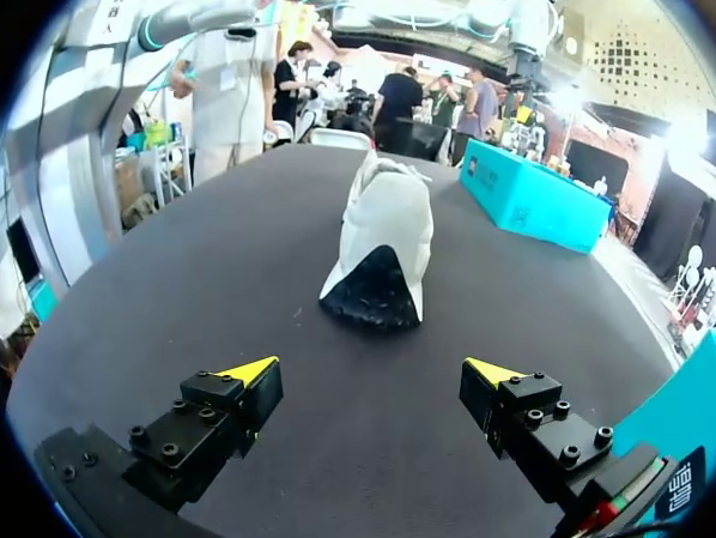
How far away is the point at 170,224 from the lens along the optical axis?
1.036 ft

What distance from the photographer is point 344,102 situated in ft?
8.654

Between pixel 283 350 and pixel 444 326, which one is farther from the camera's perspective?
pixel 444 326

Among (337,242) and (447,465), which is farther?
(337,242)

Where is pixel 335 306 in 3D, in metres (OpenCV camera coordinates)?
(-0.019, 0.031, 0.212)

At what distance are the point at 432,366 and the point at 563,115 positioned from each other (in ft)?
20.310

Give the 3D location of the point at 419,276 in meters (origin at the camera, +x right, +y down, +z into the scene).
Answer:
(0.048, 0.006, 0.193)

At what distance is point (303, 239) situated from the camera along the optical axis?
0.317 m

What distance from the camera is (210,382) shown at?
0.072m

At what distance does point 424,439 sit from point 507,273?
26.0 cm

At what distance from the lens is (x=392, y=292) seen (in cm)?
18.6

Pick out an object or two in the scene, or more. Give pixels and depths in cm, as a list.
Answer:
- shoe (383, 241): 17.2 cm

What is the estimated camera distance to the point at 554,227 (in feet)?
1.345

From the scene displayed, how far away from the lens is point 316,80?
237.9cm

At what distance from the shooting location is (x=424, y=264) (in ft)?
0.624

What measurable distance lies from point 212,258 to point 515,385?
0.302 m

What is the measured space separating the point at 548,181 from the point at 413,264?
0.402 metres

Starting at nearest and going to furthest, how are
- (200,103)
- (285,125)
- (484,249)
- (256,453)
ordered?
(256,453), (484,249), (200,103), (285,125)
